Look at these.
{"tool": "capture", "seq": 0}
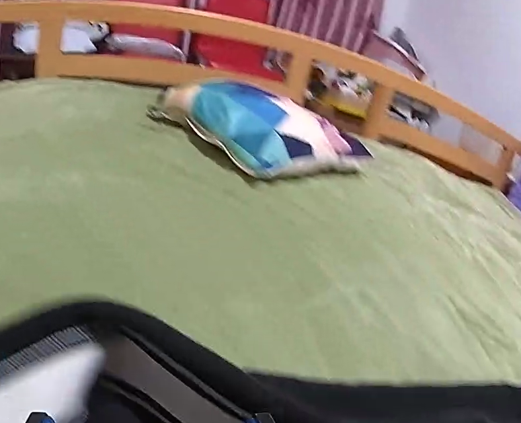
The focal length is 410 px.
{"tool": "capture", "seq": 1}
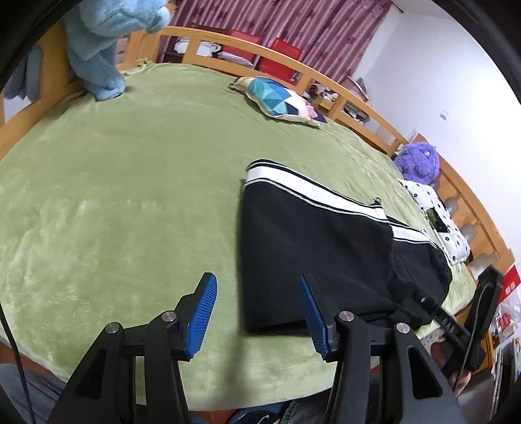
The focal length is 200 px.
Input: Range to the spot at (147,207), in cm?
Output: around 21.5 cm
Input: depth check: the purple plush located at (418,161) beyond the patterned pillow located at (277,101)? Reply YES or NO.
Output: YES
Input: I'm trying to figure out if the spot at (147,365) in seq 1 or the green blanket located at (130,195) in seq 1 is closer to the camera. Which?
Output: the spot at (147,365) in seq 1
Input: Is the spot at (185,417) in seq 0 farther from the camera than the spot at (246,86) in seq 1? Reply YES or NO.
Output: NO
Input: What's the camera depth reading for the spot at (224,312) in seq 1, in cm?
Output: around 17.8 cm
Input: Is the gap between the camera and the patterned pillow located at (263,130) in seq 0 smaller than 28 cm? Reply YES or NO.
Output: NO
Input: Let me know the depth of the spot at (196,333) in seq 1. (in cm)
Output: around 7.3 cm
